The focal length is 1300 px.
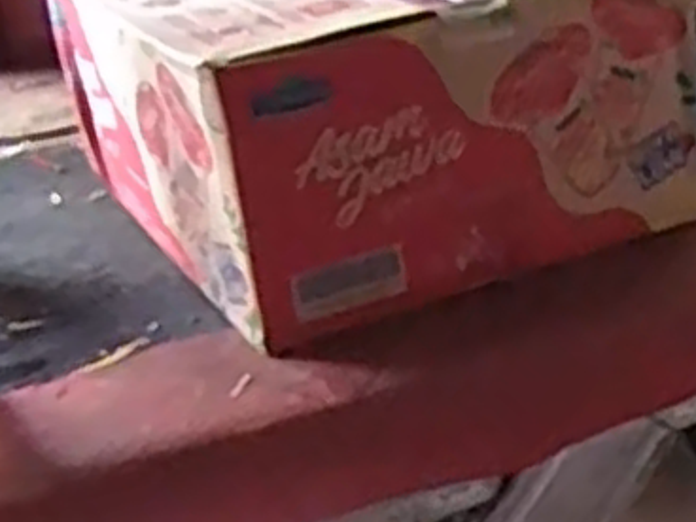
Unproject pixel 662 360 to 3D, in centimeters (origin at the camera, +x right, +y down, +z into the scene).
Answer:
(13.9, 4.4, 56.5)

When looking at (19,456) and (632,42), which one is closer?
(19,456)

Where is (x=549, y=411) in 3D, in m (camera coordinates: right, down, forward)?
(0.086, 0.065, 0.553)

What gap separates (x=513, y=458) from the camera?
570mm

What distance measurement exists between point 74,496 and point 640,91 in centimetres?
30.3

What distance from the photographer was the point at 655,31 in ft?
1.94

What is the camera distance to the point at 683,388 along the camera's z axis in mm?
578

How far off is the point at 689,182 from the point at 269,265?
212mm

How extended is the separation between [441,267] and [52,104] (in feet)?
1.56

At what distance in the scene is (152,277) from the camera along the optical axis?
670mm

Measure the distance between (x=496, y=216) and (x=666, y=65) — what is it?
0.11 metres

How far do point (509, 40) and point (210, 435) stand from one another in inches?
8.12

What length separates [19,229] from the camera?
2.579 ft

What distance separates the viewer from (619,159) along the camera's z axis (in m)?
0.60

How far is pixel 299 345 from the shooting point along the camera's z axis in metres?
0.57

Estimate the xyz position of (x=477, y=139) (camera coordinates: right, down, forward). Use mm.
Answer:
(57, -53, 566)

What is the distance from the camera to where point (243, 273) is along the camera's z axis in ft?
1.84

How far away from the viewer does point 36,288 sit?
679 mm

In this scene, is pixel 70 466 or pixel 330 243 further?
pixel 330 243

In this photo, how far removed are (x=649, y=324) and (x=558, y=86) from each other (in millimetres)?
113

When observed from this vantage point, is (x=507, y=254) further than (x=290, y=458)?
Yes
